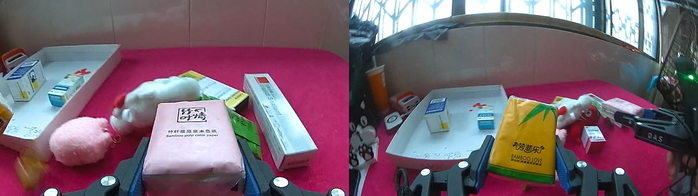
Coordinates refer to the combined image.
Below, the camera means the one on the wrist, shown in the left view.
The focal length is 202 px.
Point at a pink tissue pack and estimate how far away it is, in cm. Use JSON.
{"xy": [192, 146], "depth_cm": 9.8}
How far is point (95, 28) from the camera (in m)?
0.47
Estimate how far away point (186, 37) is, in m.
0.50
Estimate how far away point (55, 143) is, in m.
0.18
